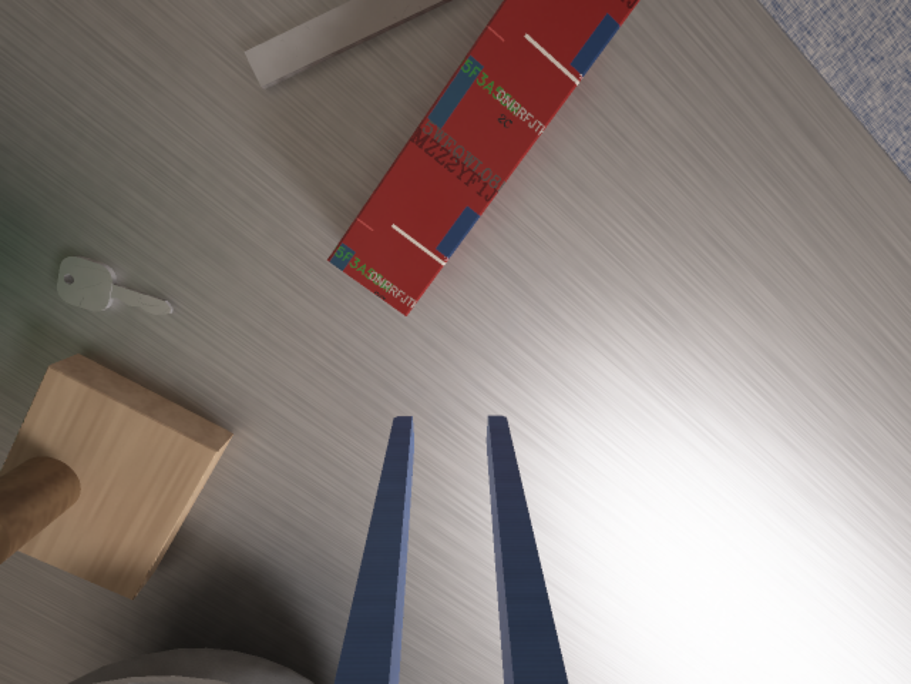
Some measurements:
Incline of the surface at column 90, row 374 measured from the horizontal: 90°
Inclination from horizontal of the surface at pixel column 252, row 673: 66°
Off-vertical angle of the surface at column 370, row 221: 90°
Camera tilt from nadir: 16°
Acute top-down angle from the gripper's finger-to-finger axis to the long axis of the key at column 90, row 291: 20°
